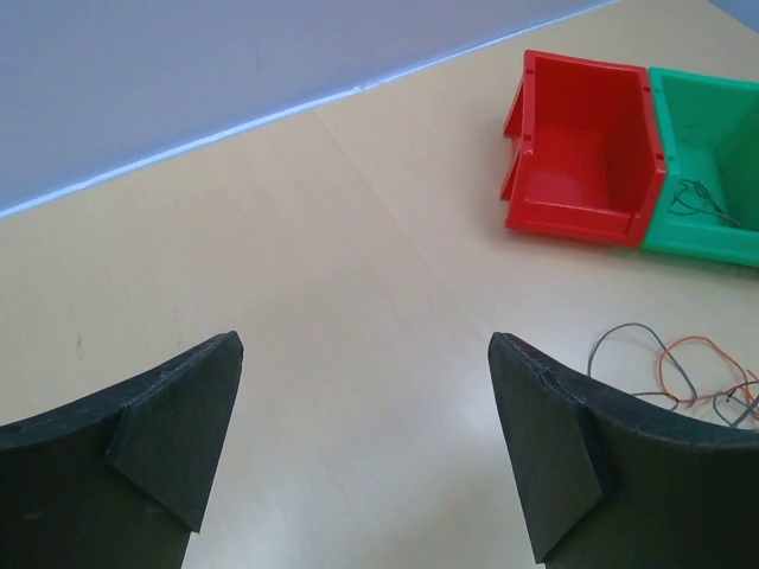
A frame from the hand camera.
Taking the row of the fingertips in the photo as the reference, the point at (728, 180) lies above it.
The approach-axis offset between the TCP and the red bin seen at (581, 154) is 336 mm.
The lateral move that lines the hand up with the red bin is 217 mm right.
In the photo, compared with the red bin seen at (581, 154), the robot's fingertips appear lower.
